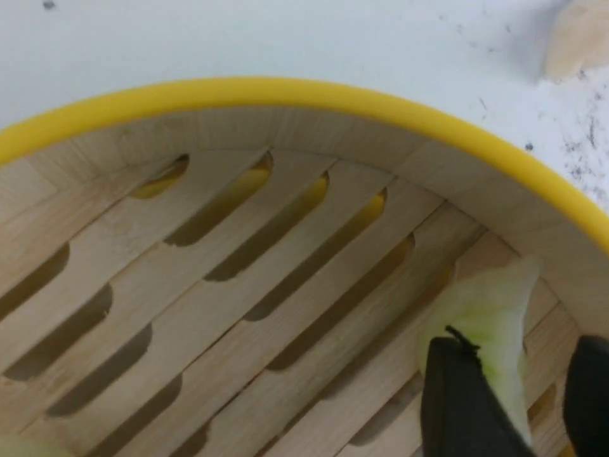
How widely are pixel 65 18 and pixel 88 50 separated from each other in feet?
0.043

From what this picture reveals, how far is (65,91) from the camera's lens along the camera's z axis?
0.582 ft

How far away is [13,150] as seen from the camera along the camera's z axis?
4.49 inches

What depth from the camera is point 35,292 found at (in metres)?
0.142

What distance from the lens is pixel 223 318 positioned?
0.150 m

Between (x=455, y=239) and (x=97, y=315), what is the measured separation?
0.100 m

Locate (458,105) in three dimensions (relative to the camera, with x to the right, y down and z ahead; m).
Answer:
(0.054, -0.043, 0.201)

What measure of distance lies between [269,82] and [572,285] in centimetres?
10.4

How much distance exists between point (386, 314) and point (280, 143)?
0.055 metres

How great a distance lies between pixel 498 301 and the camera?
159 millimetres

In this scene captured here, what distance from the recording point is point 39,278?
14.2 centimetres

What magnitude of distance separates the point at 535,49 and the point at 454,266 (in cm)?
9.6

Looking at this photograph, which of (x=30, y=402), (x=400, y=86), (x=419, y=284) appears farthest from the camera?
(x=400, y=86)

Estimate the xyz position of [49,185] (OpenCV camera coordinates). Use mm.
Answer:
(-62, -10, 140)

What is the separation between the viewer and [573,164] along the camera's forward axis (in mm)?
203

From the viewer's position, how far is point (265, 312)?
0.153 m

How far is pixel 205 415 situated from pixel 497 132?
0.134m

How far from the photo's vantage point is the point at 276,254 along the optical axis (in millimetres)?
155

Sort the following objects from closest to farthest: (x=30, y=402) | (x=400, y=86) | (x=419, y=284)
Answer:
1. (x=30, y=402)
2. (x=419, y=284)
3. (x=400, y=86)

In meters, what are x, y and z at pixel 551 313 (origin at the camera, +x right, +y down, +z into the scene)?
(0.073, 0.025, 0.171)

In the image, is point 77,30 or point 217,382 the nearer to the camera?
point 217,382

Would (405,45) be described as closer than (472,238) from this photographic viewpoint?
No
